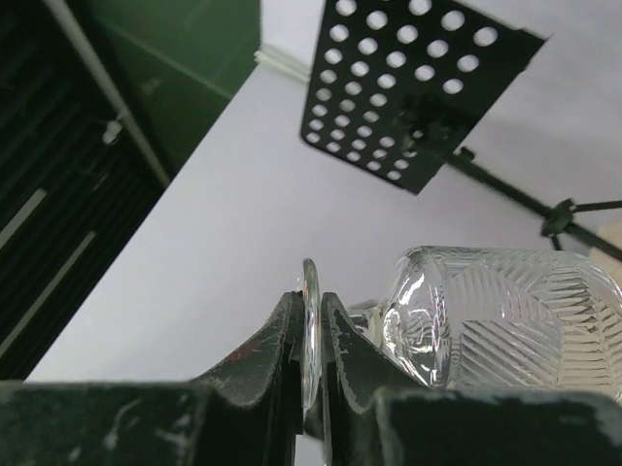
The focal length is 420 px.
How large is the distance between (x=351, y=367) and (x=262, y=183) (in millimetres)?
930

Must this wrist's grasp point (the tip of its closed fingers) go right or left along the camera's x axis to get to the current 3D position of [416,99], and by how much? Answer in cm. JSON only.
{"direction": "right", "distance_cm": 15.4}

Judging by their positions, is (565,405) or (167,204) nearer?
(565,405)

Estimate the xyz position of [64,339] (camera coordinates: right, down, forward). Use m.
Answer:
(-0.510, 0.221, 0.878)

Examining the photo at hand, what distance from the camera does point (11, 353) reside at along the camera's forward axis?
2.868 metres

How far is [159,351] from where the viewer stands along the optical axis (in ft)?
2.907

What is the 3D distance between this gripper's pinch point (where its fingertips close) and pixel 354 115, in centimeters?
59.4

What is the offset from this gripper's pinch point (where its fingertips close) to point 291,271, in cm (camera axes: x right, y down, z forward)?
(-4.5, 6.5, 79.9)

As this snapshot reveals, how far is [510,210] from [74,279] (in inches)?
118.10

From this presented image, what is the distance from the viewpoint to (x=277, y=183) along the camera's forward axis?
99.3 centimetres

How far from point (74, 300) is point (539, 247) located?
3.215 metres

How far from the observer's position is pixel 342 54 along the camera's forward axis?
0.597 m

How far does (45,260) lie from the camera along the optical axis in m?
2.634

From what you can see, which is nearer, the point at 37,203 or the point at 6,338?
the point at 37,203

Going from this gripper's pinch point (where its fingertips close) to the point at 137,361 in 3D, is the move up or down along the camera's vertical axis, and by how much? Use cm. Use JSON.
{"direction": "down", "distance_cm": 24.6}

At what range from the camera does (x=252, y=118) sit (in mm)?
1025

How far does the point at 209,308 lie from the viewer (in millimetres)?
915

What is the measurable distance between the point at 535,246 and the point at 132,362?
963 mm

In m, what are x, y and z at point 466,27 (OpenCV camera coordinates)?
(0.182, -0.241, 0.485)

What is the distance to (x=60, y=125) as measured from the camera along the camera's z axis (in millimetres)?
2109

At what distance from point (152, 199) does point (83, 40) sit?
166.9cm

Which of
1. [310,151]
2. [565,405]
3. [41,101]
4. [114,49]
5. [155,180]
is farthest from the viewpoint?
[155,180]

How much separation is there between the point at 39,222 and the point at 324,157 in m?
2.101

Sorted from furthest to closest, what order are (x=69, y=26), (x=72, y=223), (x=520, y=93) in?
(x=72, y=223) → (x=69, y=26) → (x=520, y=93)

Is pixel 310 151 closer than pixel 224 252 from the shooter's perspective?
No

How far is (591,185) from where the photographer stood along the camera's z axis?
0.880 metres

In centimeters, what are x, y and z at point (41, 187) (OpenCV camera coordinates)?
(-144.6, -24.2, 228.1)
